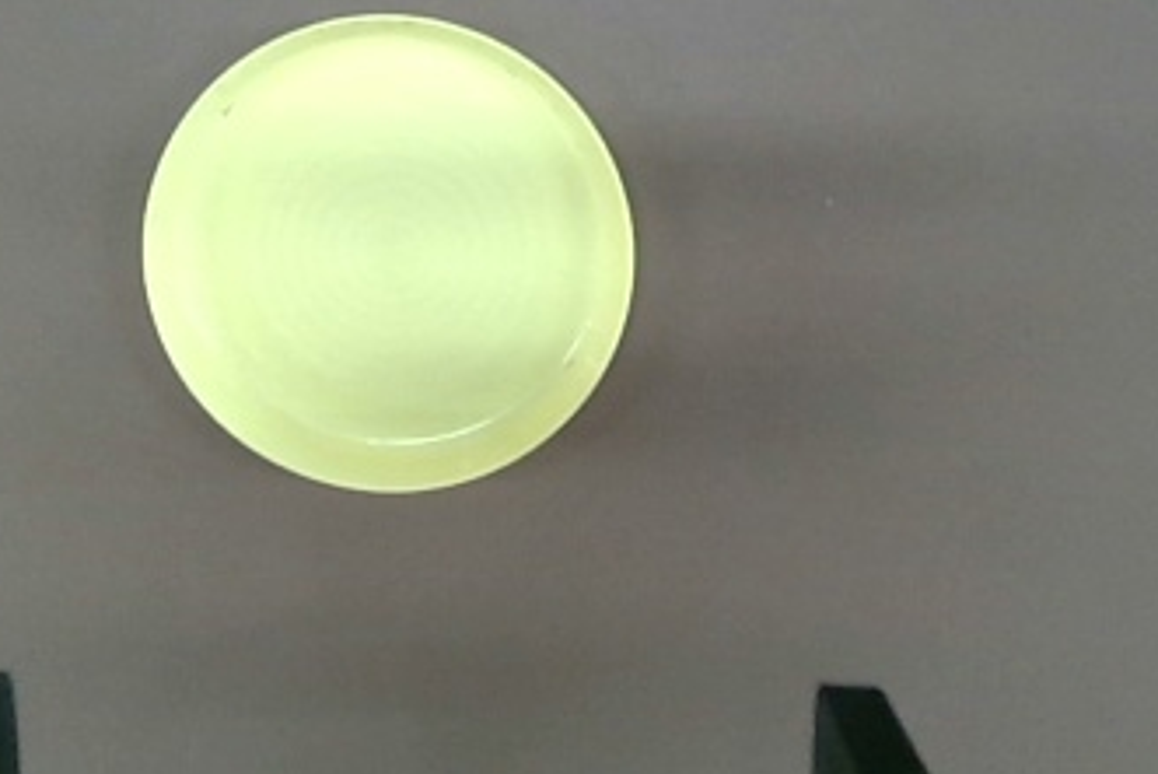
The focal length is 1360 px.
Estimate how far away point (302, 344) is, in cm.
53.2
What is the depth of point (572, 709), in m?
0.56
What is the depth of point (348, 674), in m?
0.56
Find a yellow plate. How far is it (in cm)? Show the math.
Location: (386, 229)
Opposite edges: (145, 253), (631, 253)
Span in the image = 631 − 145 = 486 px
Actual span ≈ 18.5 cm
Distance from the camera = focal length × actual span ÷ span in the image = 1360 × 18.5 ÷ 486 = 51.8 cm
